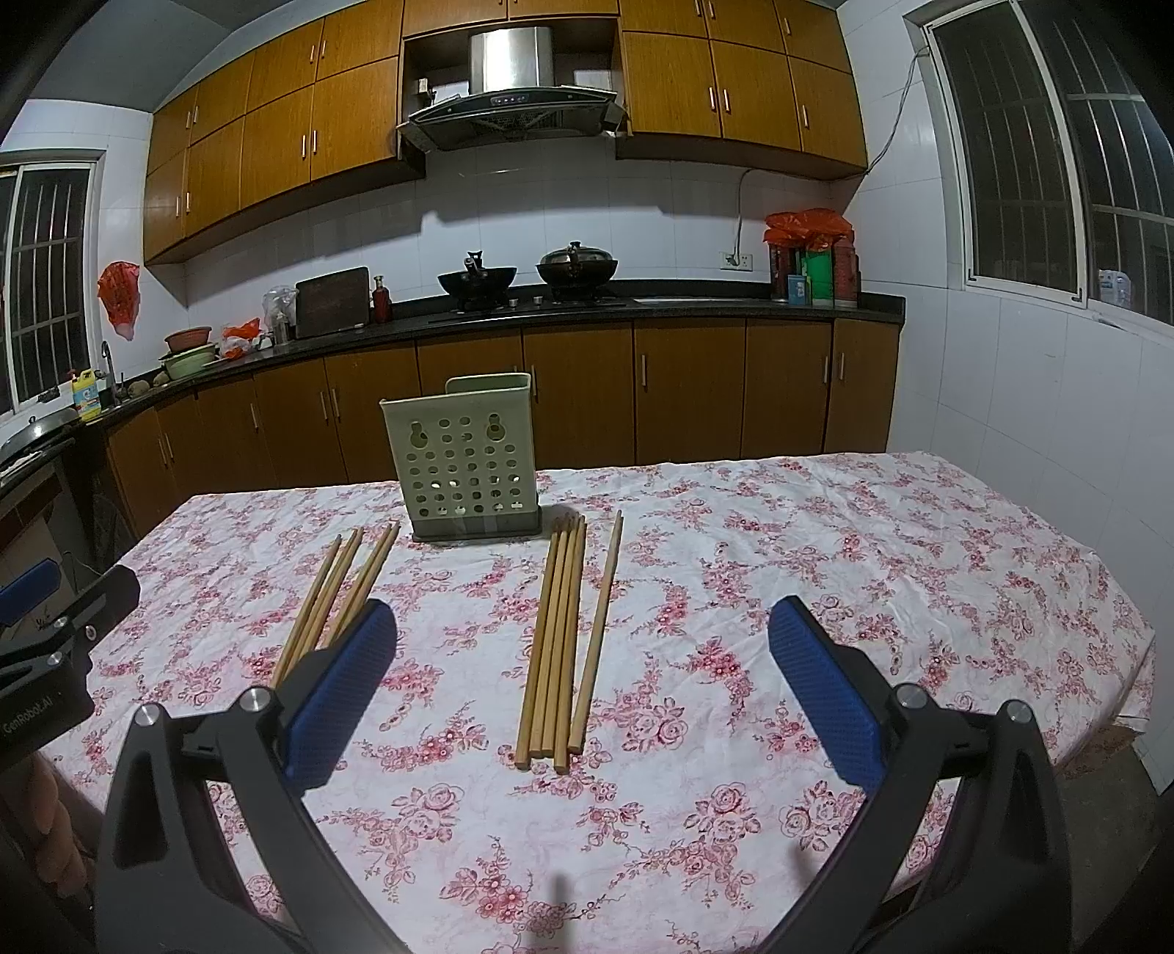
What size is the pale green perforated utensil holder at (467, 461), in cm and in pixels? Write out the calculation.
Physical size ~ 15.8 cm
Edge pixels: (454, 378), (468, 538)
Apparent size = sqrt((468 - 454)**2 + (538 - 378)**2) = 161 px
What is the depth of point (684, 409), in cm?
161.8
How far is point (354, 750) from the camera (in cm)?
20.6
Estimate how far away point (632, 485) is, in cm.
52.6
